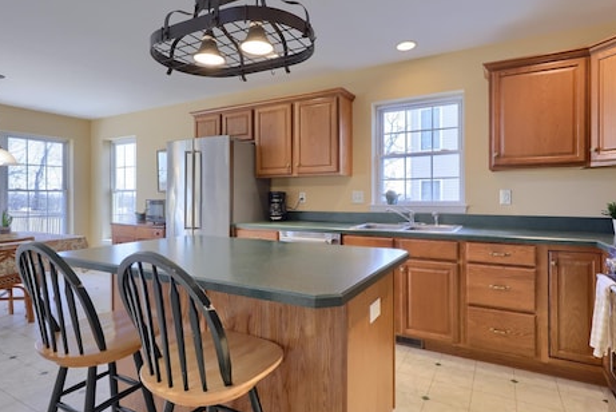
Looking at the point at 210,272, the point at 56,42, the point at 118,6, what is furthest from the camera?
the point at 56,42

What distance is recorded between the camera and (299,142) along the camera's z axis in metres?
3.64

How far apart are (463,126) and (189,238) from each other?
2474 mm

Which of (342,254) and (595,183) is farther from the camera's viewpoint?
(595,183)

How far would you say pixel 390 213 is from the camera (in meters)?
3.47

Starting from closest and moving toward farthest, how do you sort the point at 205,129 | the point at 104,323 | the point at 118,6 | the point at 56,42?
1. the point at 104,323
2. the point at 118,6
3. the point at 56,42
4. the point at 205,129

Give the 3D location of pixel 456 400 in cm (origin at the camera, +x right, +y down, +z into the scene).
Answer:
(86, 113, 213)

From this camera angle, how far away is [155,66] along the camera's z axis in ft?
11.6

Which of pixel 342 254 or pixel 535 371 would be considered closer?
pixel 342 254

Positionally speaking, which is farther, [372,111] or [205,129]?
[205,129]

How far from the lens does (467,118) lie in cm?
311

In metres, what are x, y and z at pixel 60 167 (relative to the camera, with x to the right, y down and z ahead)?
(-3.84, -0.60, 5.66)

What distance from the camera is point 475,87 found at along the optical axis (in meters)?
3.05

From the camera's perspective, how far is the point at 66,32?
2.79m

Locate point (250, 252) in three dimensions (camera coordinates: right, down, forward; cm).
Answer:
(-29, 23, 186)

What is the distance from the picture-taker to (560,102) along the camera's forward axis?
2.52 m

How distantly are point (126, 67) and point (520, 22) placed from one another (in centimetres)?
348

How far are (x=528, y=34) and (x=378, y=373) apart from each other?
2.77 m

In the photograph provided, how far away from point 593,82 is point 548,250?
1176 millimetres

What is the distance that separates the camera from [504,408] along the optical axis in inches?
80.5

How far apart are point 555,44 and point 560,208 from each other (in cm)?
126

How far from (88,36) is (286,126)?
1.82 m

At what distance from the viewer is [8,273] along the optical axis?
328 cm
